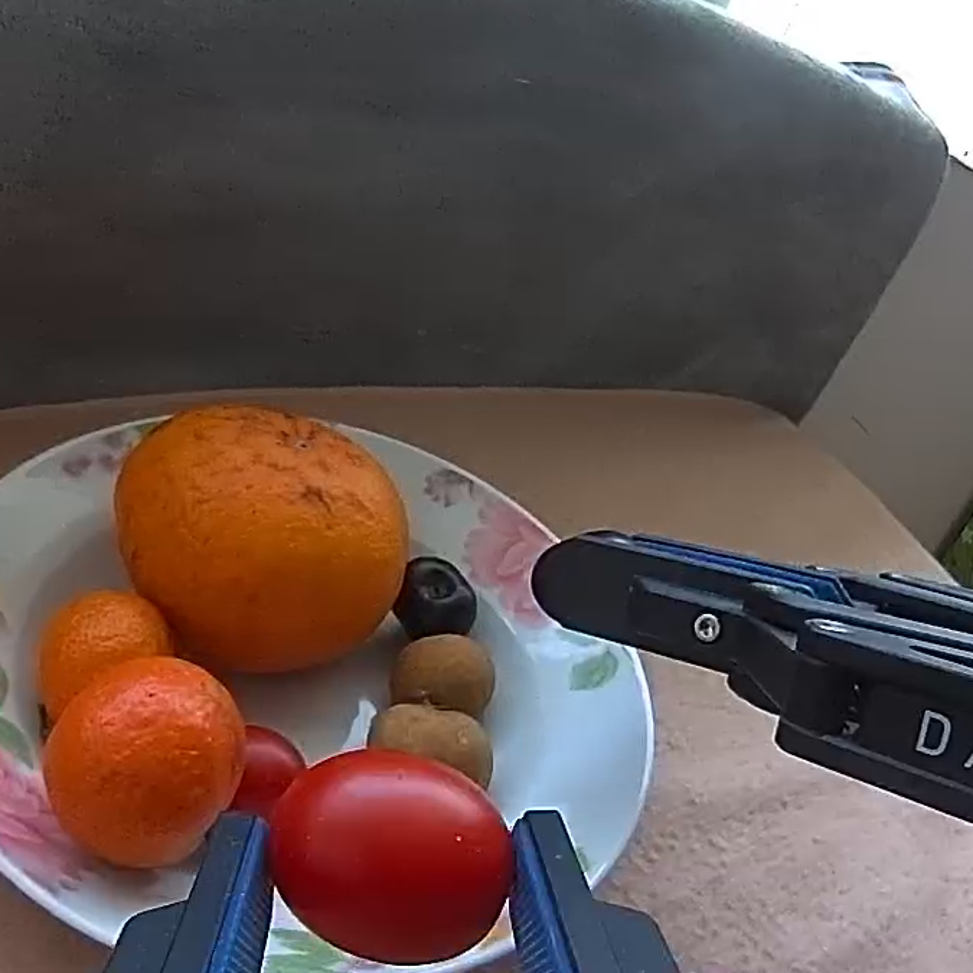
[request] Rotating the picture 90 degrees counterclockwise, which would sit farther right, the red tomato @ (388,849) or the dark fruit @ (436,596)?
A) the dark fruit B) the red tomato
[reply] B) the red tomato
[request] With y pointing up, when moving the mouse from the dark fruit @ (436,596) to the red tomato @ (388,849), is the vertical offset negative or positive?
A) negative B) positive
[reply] A) negative
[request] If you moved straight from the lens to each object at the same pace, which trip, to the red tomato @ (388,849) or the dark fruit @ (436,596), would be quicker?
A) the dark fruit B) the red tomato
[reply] B) the red tomato
